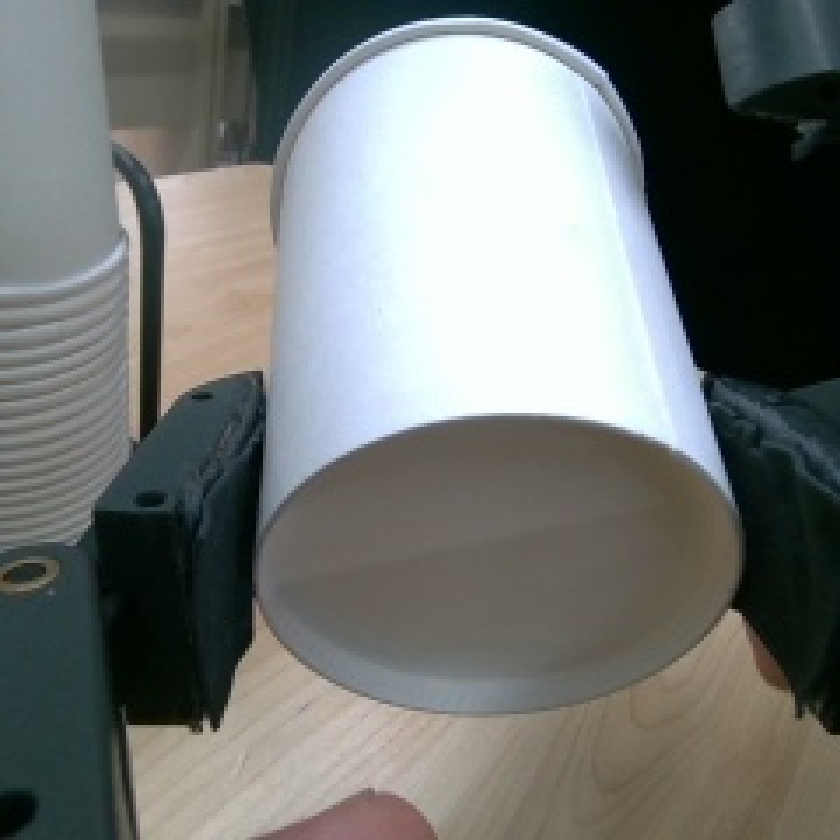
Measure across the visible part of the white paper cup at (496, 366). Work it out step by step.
Real span ≈ 5.0 cm
Edges: (273, 356), (696, 375)
Span in pixels = sqrt((696 - 273)^2 + (375 - 356)^2) = 423 px
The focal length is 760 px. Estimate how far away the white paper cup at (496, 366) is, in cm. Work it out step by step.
Depth = focal length * real span / span in pixels = 760 * 5.0 / 423 = 9.0 cm
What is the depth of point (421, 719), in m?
0.24
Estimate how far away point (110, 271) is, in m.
0.21
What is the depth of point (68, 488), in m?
0.23
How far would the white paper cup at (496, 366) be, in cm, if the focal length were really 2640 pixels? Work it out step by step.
Depth = focal length * real span / span in pixels = 2640 * 5.0 / 423 = 31.2 cm
